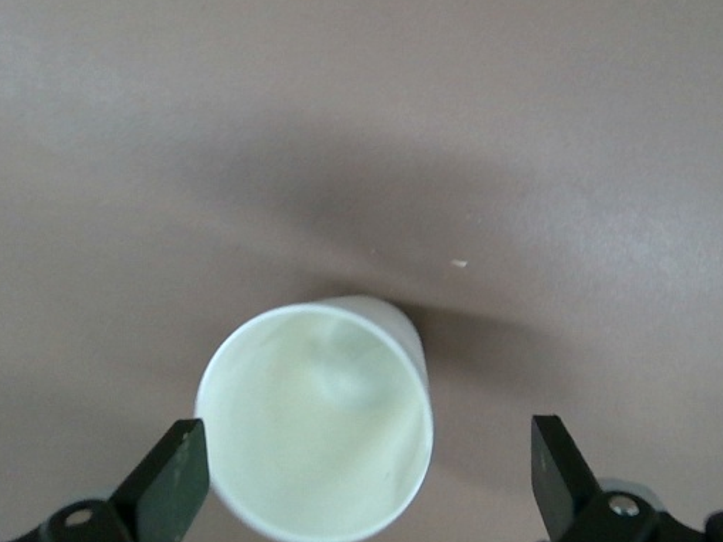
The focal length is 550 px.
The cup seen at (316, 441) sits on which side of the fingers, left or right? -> Left
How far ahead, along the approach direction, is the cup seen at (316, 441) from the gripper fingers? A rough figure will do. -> 5 centimetres
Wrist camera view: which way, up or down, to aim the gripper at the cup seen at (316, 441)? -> Down
